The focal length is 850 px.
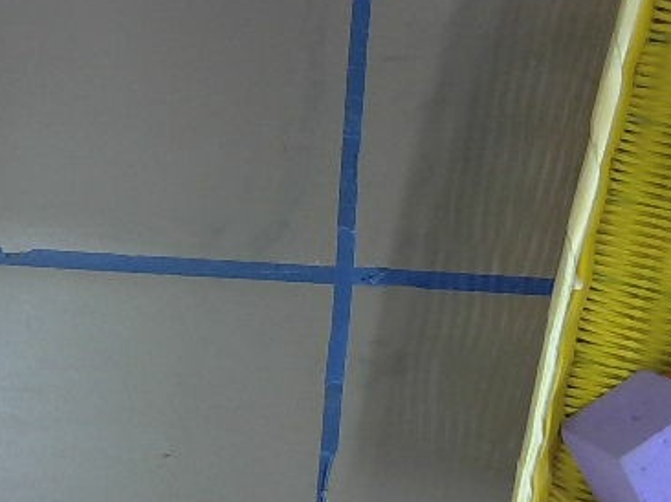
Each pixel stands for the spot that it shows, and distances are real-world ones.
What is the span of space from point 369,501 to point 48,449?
187 millimetres

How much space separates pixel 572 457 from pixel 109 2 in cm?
35.4

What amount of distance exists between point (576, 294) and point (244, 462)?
7.98 inches

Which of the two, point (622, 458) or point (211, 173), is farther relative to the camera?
point (211, 173)

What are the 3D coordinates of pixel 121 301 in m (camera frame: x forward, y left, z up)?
(0.466, 0.119, -0.028)

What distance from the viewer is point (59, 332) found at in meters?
0.464

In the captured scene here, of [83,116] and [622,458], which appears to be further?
[83,116]

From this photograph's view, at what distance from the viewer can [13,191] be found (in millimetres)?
456

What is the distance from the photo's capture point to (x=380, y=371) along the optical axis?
48.4 centimetres

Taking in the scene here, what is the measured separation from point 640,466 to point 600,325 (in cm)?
9.0

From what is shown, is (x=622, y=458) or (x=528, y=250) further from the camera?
(x=528, y=250)

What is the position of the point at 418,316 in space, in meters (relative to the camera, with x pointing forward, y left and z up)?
(0.484, -0.046, -0.037)

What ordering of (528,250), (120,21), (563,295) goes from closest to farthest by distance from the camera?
1. (563,295)
2. (120,21)
3. (528,250)

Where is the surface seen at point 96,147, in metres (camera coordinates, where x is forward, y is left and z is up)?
(0.459, 0.130, 0.057)

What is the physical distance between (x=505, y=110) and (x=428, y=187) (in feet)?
0.192

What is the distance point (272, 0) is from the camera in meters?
0.463

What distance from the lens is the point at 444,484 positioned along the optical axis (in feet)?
1.615

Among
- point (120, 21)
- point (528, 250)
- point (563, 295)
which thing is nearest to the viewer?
point (563, 295)

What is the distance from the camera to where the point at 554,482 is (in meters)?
0.477

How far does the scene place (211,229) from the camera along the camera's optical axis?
46.8cm

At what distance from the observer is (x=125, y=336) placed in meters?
0.468

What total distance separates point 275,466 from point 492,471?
125mm

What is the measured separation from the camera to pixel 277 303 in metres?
0.475
